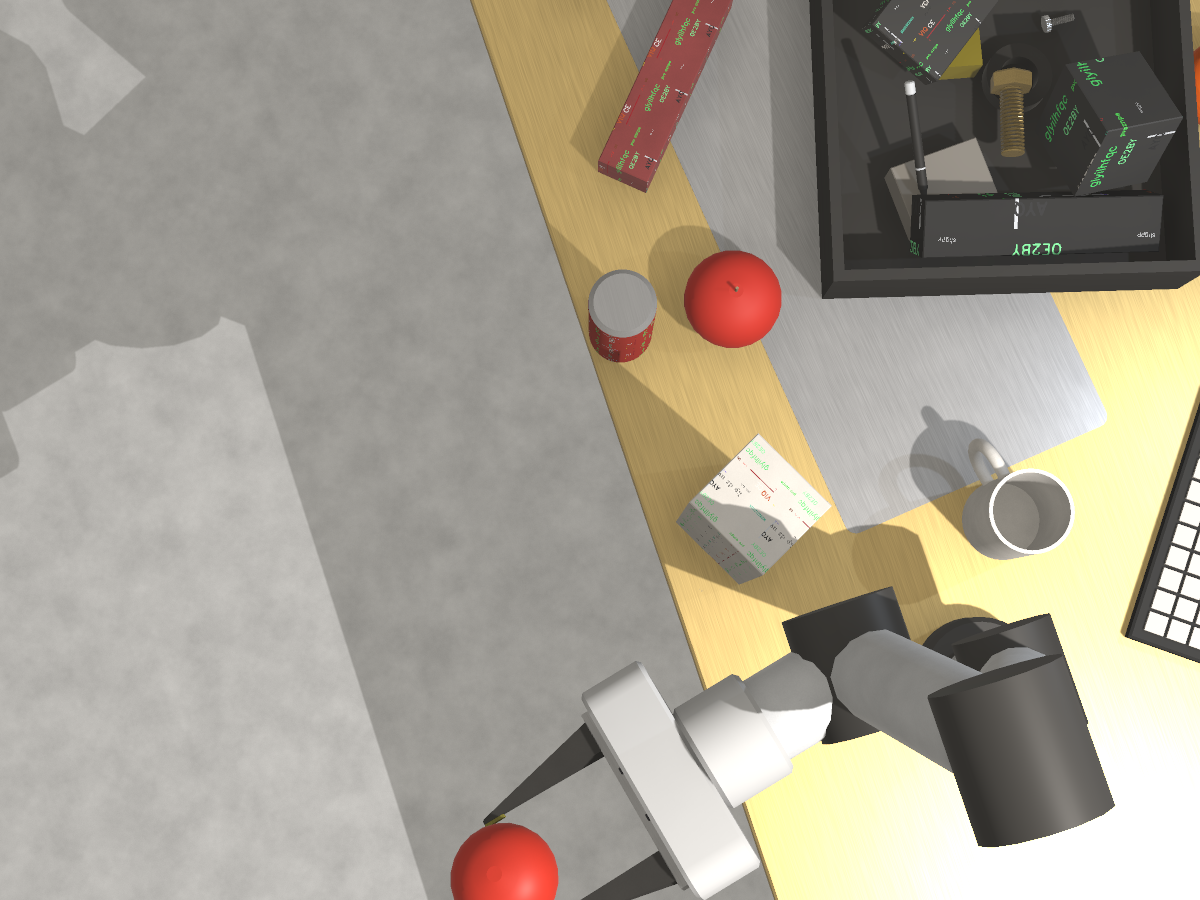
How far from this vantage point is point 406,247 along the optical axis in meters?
2.443

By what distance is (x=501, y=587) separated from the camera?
7.855 ft

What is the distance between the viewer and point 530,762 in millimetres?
2370

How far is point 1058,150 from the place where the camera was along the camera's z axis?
57.61 inches

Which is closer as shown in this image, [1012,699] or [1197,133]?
[1012,699]

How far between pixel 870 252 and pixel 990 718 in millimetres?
655

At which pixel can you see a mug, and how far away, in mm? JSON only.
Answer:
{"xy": [1017, 508], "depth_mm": 1487}

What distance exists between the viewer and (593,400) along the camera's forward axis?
2.421m

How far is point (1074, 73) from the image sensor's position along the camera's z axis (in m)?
1.422

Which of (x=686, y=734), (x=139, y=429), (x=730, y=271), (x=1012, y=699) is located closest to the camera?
(x=1012, y=699)

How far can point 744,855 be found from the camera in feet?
3.660

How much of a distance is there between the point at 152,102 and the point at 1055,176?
4.588 ft

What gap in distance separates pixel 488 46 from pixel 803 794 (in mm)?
682

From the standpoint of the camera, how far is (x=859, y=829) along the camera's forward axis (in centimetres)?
146.3

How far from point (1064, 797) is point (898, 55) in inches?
29.52

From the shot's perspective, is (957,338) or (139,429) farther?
(139,429)

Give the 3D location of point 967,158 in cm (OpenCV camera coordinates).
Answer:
(30.4, -24.1, 148.5)

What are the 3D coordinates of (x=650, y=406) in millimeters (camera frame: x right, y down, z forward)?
(42, -36, 1500)
